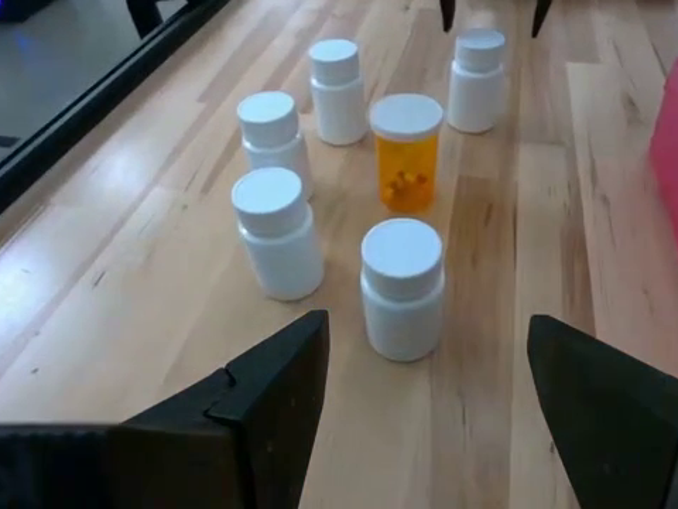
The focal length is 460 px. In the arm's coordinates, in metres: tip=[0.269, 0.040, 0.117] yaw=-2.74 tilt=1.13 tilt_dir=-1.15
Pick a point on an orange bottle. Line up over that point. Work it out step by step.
Orange bottle: at (406, 151)
Where the gripper would land: (431, 503)
Gap right in the image: about -0.006 m
Gap up in the image: about 0.176 m
Image right, in the arm's axes = (cos(yaw), sin(yaw)) = (cos(-2.74), sin(-2.74)) = (-0.920, -0.391)
Image up, in the arm's axes = (-sin(yaw), cos(yaw)) = (0.391, -0.920)
Move = gap right * image right + gap up * image up = -0.006 * (-0.920, -0.391) + 0.176 * (0.391, -0.920) = (0.074, -0.160) m
Target = tip + move = (0.269, 0.040) + (0.074, -0.160) = (0.343, -0.120) m
Length of the move = sqrt(0.074^2 + (-0.160)^2) = 0.176 m
Already lined up (within 0.02 m)? 0.176 >= 0.02, so no
